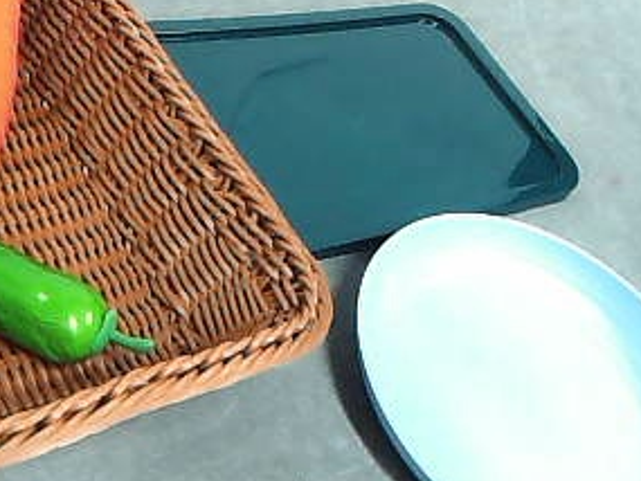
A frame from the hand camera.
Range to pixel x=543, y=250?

55.1 cm.

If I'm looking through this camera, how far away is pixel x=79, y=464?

37.4 cm.

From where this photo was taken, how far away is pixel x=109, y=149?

45.0 cm.

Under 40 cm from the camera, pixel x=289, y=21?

No.

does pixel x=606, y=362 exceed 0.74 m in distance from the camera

No.

